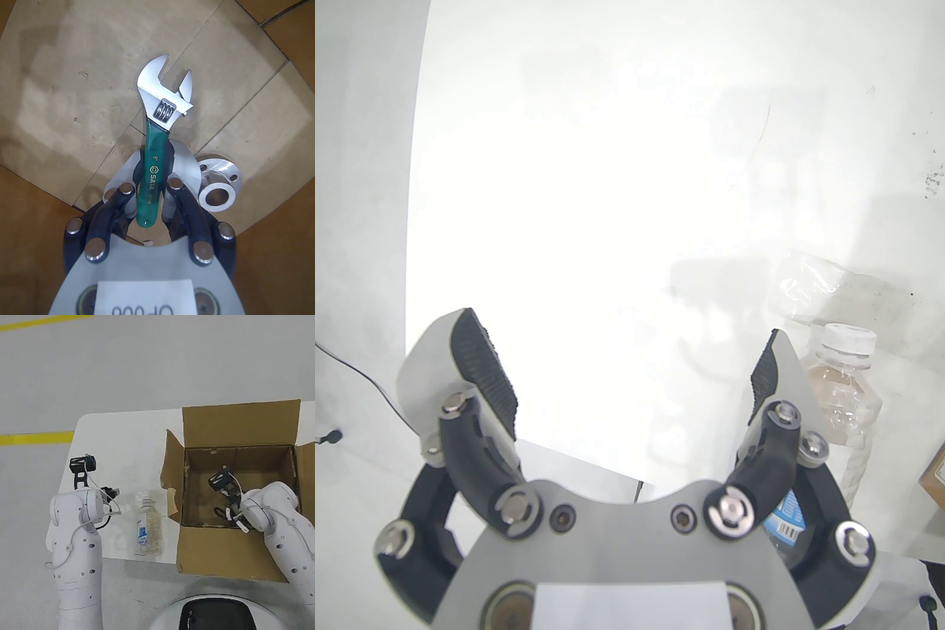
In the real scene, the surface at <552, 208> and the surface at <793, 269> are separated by 7.5 inches, point to point.
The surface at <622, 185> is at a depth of 8.5 inches.
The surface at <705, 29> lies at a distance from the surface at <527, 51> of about 5.2 inches.
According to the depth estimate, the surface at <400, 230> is 37.7 inches from the camera.
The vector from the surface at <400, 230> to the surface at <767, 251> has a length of 47.4 inches.
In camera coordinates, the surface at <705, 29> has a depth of 7.2 inches.
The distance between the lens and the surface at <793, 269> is 8.1 inches.
